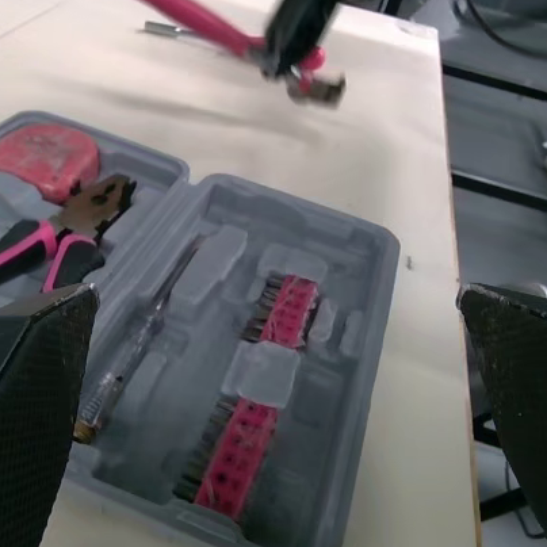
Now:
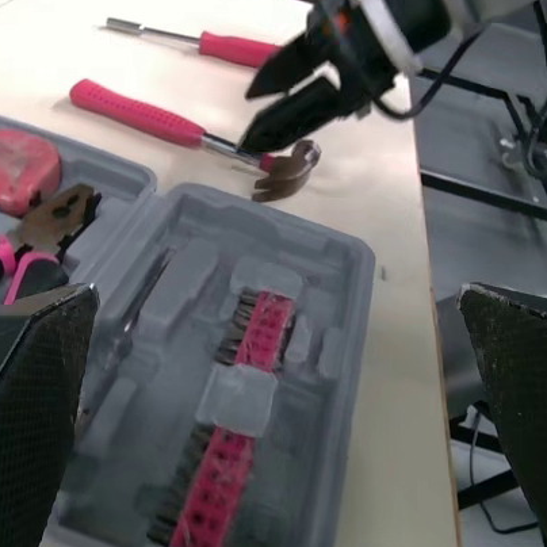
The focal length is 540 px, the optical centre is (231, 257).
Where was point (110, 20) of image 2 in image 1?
[148, 24]
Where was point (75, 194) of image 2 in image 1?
[112, 183]
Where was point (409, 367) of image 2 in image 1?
[432, 352]
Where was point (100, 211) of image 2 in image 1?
[135, 199]
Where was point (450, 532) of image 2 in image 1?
[467, 508]
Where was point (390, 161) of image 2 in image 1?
[421, 155]
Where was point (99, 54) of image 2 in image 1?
[137, 55]
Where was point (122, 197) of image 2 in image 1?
[156, 186]
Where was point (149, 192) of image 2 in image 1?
[182, 182]
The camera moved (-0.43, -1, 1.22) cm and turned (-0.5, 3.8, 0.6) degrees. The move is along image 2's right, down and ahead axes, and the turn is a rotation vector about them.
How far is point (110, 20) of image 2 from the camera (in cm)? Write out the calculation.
Same point in image 1: (148, 24)
Lens distortion: small
Without the rotation = (148, 24) rotated by (0.5, -3.8, -0.6) degrees = (108, 16)
Shift in y = 16 - 20 = -4 px, too small to triangulate
Estimated depth ≈ 49.5 cm
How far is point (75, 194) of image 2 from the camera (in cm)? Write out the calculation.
Same point in image 1: (112, 183)
Lens distortion: small
Without the rotation = (112, 183) rotated by (0.5, -3.8, -0.6) degrees = (73, 178)
Shift in y = 178 - 194 = -16 px
Pixels from centre = 178 - 257 = -79 px
Depth = (focal length · move down - pixels from centre · move ahead) / shift = (540 · (-1) - (-79) · 1.22) / (-16) = (-540 - (-96.38)) / (-16) = -443.62 / (-16) = 27.7 cm
